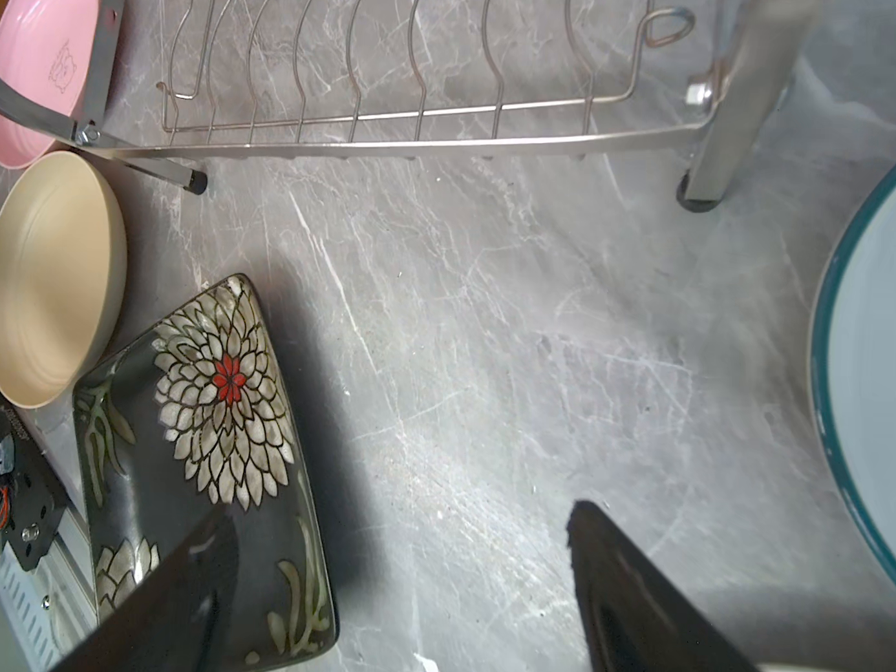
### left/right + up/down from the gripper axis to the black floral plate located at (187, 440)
13.3 cm left; 12.3 cm down

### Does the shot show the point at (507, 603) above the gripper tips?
no

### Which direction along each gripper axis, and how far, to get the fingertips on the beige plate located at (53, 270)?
31.5 cm left; 8.8 cm down; 30.0 cm forward

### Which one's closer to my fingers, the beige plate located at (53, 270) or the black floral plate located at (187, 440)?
the black floral plate

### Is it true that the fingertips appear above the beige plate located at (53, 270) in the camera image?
no

